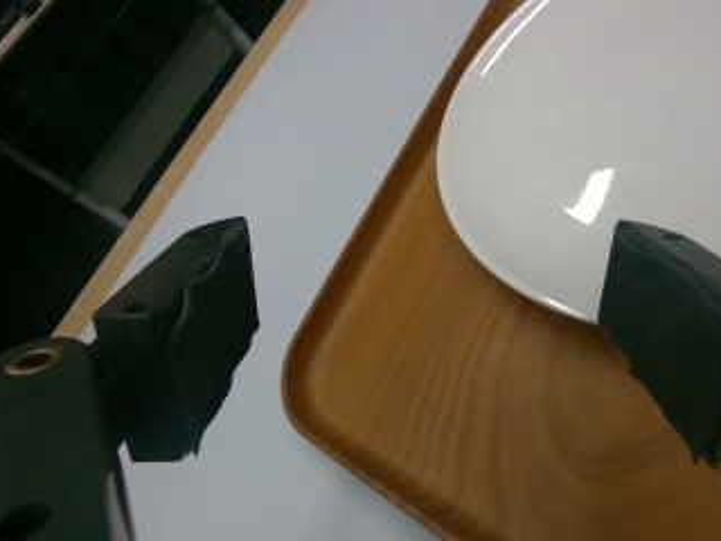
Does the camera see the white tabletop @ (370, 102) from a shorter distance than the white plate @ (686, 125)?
No
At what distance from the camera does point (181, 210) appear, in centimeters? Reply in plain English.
Estimated at 38.3 centimetres.
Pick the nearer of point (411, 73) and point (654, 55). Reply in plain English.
Going with point (654, 55).
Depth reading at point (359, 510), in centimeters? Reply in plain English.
Roughly 17.7 centimetres from the viewpoint.
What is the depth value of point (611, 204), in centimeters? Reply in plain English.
16.9 centimetres, roughly.
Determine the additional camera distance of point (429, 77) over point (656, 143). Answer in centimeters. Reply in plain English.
by 11.6 centimetres
